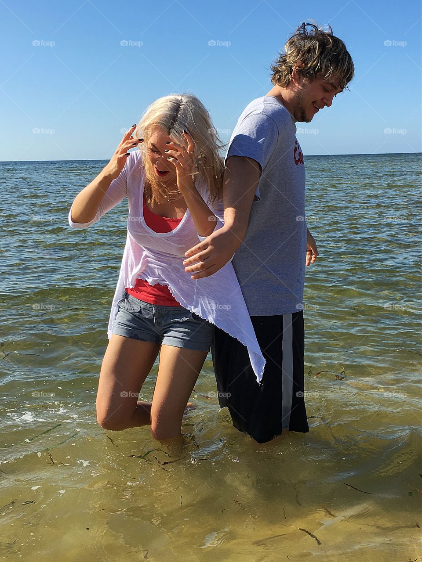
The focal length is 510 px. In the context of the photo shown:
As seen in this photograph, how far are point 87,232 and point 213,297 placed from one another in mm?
9997

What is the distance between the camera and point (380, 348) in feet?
17.0

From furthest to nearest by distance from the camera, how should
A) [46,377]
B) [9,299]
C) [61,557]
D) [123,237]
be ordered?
1. [123,237]
2. [9,299]
3. [46,377]
4. [61,557]

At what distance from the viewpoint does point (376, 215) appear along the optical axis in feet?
46.6

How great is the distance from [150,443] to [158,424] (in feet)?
1.43

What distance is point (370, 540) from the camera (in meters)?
2.44

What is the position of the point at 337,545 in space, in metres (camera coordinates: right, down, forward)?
(0.60, 1.25, 2.40)

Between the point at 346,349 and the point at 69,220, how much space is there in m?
3.25

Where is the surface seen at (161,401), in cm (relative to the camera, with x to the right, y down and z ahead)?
(-29, 72, 303)

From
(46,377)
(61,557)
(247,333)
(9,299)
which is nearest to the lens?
(61,557)

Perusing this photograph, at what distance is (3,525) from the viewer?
256 centimetres

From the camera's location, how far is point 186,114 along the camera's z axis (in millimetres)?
2766

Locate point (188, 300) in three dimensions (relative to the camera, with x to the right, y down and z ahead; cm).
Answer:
(-13, 11, 292)

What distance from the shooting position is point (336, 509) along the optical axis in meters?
2.69

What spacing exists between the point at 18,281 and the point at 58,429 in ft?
14.5

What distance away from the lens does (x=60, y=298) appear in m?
6.74

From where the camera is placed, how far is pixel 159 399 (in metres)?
3.03

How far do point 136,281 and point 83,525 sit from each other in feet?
4.43

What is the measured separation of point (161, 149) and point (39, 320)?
3.74 m

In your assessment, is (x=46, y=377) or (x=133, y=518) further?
(x=46, y=377)

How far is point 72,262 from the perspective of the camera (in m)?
8.92

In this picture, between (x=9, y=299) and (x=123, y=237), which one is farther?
(x=123, y=237)
